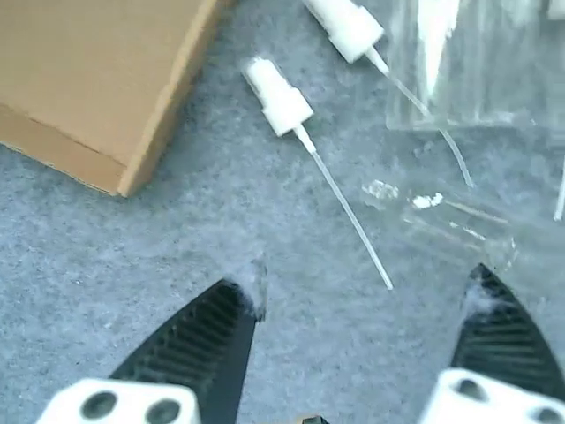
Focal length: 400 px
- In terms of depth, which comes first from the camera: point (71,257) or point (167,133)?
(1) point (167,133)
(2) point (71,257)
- 1
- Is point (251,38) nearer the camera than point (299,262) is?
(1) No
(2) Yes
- 2
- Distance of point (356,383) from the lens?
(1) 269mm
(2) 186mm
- 1
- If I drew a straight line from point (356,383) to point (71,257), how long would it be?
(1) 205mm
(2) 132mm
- 1
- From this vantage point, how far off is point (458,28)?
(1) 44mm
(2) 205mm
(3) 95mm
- 2
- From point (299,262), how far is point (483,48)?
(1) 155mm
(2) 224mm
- 1
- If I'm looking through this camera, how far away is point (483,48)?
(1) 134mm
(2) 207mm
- 2
